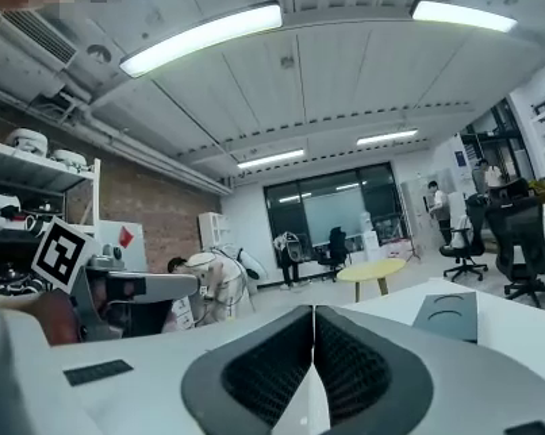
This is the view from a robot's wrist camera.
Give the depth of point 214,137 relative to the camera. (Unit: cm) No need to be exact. 327 cm
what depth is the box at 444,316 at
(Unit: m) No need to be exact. 0.35 m
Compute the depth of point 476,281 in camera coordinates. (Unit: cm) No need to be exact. 176 cm
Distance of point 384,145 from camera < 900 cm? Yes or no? Yes
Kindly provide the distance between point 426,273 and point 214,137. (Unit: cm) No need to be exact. 416 cm
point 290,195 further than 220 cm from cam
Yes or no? Yes
